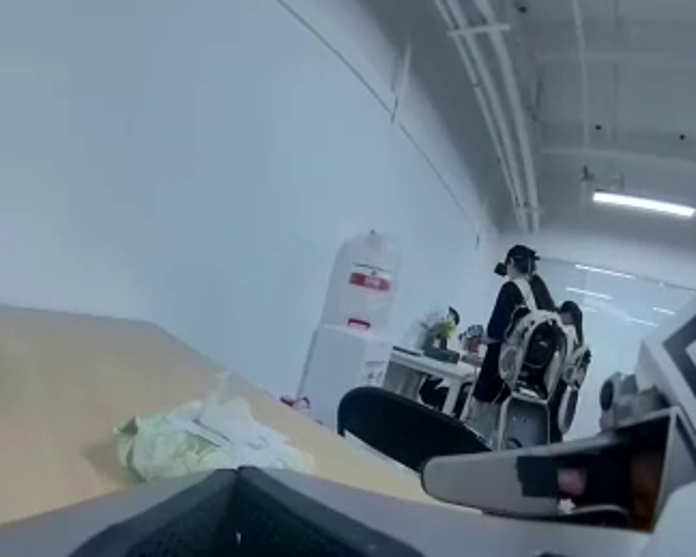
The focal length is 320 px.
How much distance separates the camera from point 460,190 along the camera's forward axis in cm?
311.7

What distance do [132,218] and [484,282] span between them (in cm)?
448.5

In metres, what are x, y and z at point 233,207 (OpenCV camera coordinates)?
(-0.377, -0.250, 1.048)

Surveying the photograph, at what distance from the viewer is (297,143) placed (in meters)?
1.277

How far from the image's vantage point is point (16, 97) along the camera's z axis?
0.455m

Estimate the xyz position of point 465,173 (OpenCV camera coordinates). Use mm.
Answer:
(1146, -1002, 3203)

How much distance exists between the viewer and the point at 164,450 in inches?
8.02

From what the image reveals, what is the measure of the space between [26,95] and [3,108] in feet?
0.220

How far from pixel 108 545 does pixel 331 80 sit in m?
1.693

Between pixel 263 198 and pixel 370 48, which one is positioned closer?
pixel 263 198

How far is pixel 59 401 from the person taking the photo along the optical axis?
256 mm

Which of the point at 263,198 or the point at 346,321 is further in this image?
the point at 346,321

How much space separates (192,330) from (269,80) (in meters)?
0.966

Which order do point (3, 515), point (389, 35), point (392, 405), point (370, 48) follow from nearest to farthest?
point (3, 515), point (392, 405), point (370, 48), point (389, 35)

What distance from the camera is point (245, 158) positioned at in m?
1.072

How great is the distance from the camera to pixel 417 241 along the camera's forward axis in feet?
7.850

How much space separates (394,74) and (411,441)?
2016mm

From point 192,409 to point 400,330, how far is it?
7.145 feet

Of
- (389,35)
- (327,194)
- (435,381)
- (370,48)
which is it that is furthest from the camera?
(435,381)

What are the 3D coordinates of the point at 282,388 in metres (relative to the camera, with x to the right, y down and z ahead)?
(-0.280, 0.498, 1.399)

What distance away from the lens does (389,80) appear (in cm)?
187.9

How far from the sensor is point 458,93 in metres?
2.975
